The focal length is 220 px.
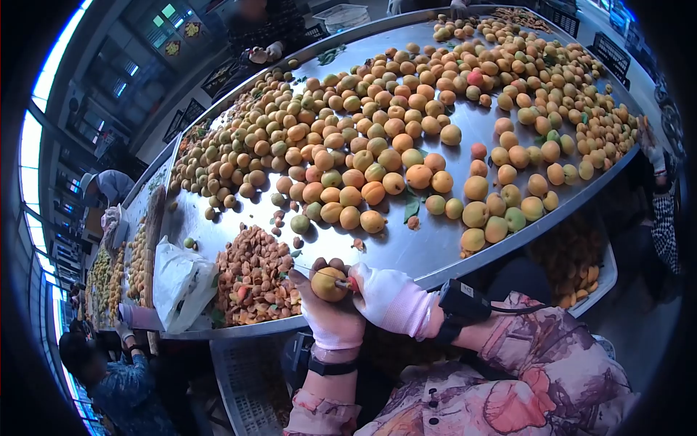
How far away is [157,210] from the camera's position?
65.2cm

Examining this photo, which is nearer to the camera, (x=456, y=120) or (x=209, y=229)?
(x=456, y=120)

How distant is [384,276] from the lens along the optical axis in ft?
0.922

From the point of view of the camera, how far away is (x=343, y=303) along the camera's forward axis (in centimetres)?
29.8

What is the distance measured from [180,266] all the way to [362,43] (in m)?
1.083

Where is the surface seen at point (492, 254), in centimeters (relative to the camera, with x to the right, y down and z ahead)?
(24.1, 7.0, 32.6)

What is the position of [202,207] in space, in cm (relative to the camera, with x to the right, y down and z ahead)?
(-55.9, -2.5, 69.4)

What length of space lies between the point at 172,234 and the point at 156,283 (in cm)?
36.7

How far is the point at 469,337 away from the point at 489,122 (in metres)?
0.530

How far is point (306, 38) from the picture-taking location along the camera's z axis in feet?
3.038

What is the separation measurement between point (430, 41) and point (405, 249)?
85.6 centimetres

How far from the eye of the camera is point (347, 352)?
27.3 cm

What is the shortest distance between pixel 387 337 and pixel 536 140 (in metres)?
0.641

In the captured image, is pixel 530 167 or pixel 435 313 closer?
pixel 435 313

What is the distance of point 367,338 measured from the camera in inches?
18.57

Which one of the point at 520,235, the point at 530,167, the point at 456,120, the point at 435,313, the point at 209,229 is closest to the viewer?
the point at 435,313

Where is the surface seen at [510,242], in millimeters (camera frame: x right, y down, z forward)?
(280, 50, 324)

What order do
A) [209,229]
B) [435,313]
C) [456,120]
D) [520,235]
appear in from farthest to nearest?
[209,229], [456,120], [520,235], [435,313]

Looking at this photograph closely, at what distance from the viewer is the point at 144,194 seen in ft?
3.303

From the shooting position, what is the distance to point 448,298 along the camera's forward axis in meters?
0.232

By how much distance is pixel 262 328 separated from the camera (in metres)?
0.398

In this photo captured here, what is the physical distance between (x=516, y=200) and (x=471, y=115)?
0.292 metres
